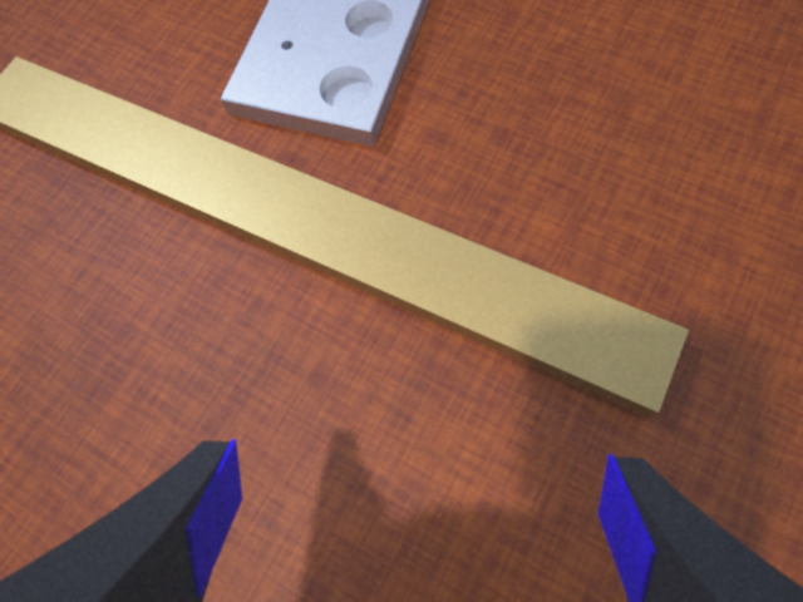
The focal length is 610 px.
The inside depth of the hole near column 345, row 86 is 0.6 cm.
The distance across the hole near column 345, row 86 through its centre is 1.9 cm.
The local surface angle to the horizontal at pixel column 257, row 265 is 0°.
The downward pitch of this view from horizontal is 69°.
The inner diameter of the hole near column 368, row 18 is 1.8 cm.
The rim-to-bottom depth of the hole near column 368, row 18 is 0.8 cm.
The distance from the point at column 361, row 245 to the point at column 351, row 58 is 7.6 cm.
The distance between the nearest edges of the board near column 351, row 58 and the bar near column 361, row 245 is 1.5 cm.
